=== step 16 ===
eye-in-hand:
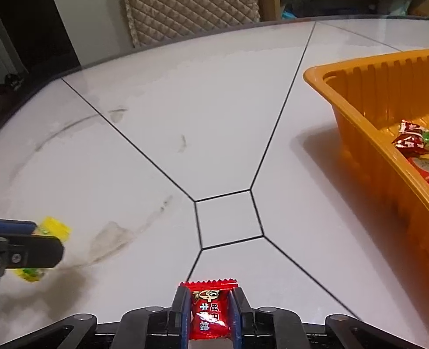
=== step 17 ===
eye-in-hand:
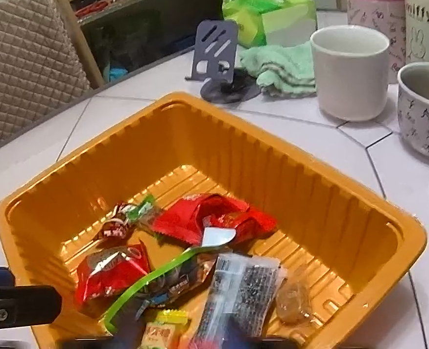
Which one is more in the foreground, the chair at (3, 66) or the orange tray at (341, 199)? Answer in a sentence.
The orange tray is in front.
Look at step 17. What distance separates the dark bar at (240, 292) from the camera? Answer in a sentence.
I'd estimate 228 millimeters.
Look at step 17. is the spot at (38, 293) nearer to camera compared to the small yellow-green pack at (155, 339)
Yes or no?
Yes.
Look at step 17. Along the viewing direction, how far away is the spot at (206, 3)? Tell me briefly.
1350 millimeters from the camera.
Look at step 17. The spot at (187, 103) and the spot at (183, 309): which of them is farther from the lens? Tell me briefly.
Looks like the spot at (187, 103).
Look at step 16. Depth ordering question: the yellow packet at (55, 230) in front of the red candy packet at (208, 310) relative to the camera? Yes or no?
No.
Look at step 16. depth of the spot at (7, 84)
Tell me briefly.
Looks like 2398 millimeters.
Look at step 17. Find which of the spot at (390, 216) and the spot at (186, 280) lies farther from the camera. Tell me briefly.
Farther: the spot at (186, 280)
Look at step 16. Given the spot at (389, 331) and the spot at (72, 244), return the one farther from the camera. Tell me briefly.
The spot at (72, 244).
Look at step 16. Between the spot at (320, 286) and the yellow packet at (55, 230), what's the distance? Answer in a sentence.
I get 173 millimeters.
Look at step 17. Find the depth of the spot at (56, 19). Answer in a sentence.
It's roughly 969 millimeters from the lens.
